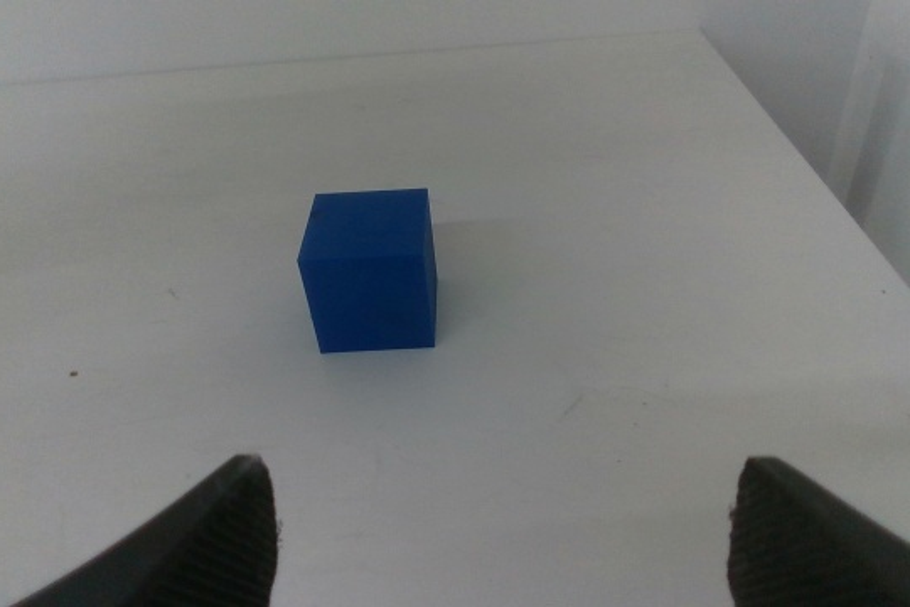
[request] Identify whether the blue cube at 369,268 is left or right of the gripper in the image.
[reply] Left.
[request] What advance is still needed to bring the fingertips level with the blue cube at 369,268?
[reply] 189 mm.
